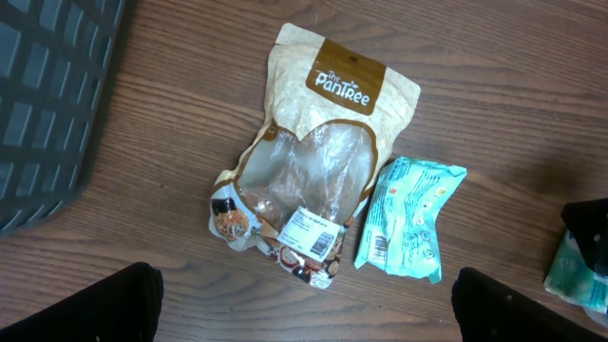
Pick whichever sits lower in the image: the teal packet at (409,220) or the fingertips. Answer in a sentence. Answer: In the image, the fingertips appear lower than the teal packet at (409,220).
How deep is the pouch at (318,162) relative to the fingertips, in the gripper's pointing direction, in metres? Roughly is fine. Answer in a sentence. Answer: The forward distance from the fingertips along the gripper's axis to the pouch at (318,162) is 0.18 m.
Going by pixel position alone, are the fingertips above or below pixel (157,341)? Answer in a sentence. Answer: In the photo, the fingertips are above pixel (157,341).
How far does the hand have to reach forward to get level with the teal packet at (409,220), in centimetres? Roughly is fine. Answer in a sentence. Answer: The along-axis distance from the fingertips to the teal packet at (409,220) works out to 17 cm.
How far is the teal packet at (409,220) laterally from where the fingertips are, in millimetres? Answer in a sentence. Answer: The lateral shift required before the jaws line up with the teal packet at (409,220) is 99 mm right.
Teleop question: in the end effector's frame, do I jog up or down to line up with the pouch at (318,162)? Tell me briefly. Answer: It's down in the gripper's frame.
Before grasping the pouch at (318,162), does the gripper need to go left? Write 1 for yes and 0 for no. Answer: 0
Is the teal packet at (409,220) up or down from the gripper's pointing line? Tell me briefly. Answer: It's down in the gripper's frame.
